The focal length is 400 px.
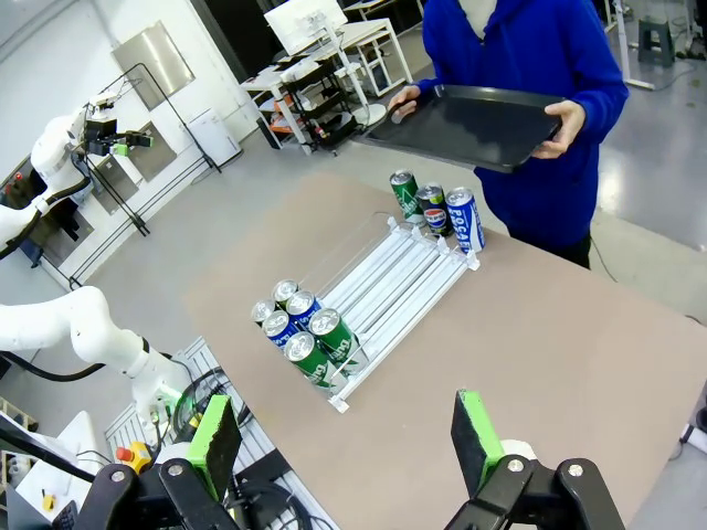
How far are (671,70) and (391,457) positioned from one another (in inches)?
149.36

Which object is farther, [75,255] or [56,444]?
[75,255]

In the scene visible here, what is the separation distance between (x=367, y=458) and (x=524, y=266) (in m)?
0.440

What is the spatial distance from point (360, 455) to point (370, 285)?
35.1cm

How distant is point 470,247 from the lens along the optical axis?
2.488 feet

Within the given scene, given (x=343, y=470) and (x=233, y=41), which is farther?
(x=233, y=41)

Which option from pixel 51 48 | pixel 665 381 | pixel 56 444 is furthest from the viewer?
pixel 51 48

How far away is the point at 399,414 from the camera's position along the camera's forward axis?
24.29 inches

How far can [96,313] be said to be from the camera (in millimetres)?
801

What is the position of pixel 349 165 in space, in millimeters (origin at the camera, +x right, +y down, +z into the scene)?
(-40, -845, 3004)

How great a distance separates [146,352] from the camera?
933 mm

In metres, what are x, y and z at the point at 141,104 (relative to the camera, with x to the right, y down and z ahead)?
(-2.224, -1.786, 3.524)

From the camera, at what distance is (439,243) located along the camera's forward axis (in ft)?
2.609

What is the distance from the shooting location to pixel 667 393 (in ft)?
1.457

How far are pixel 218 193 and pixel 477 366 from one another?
3524 millimetres

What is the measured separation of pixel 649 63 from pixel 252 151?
158.77 inches

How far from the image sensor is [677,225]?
1.535 m

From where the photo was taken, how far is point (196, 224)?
3.422m

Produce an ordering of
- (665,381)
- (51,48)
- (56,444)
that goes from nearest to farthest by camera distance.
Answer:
1. (665,381)
2. (56,444)
3. (51,48)

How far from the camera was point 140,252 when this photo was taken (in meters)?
3.584

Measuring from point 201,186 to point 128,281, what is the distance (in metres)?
1.277

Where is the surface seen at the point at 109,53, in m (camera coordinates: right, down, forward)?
(-2.490, -2.255, 3.095)

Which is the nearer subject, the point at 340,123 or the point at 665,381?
the point at 665,381
